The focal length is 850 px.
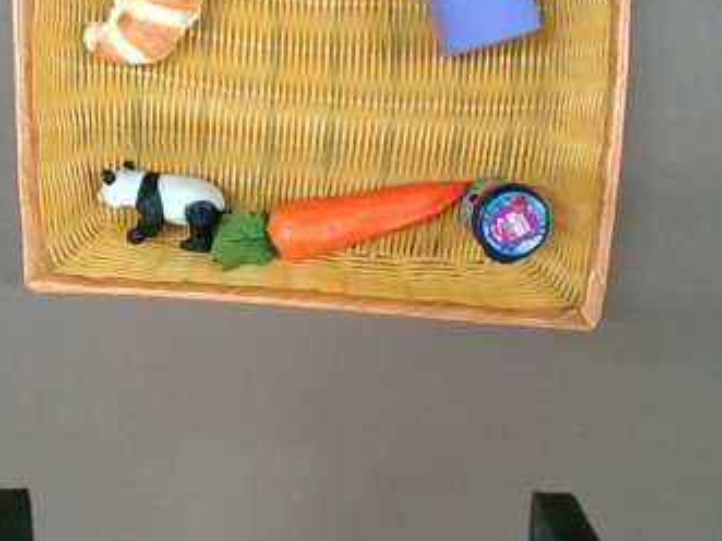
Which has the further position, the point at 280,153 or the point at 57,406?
the point at 57,406

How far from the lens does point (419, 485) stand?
676 mm

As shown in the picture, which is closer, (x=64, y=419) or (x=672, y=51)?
(x=672, y=51)

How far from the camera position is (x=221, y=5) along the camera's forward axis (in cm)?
59.0

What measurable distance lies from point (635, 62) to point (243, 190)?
0.300 meters

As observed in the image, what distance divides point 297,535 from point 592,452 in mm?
241

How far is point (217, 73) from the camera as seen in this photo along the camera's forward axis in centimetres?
60.0

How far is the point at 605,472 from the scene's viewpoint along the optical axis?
67.5 cm

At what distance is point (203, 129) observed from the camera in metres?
0.608

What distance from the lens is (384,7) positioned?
0.593 metres

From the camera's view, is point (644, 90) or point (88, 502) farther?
point (88, 502)

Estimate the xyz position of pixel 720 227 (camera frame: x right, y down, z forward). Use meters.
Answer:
(0.267, -0.032, 0.635)

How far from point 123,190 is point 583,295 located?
32.7 centimetres

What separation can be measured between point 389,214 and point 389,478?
21.6 cm

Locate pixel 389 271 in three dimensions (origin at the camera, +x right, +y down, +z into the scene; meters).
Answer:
(0.020, 0.000, 0.612)

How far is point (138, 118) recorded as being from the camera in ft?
1.986

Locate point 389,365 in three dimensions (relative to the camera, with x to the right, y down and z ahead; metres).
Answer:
(0.021, 0.072, 0.654)

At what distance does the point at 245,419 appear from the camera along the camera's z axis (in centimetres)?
66.2

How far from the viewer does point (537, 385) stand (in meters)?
0.659

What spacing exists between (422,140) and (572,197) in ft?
0.372

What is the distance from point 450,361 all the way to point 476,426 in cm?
5.7
